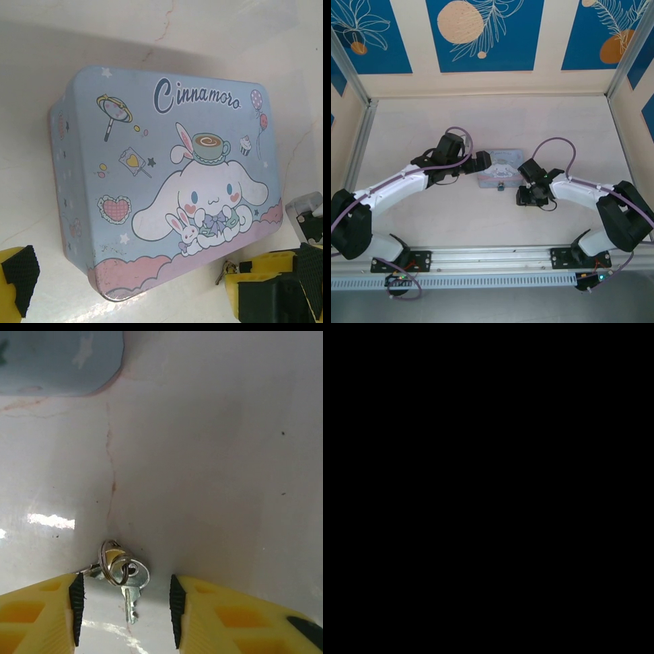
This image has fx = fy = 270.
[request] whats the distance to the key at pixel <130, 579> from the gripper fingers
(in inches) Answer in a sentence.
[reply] Distance from the claw tips to the key at pixel <130, 579> is estimated at 0.1 in.
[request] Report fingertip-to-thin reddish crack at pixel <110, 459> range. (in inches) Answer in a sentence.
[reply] Measured from the fingertips, the thin reddish crack at pixel <110, 459> is 1.8 in away.
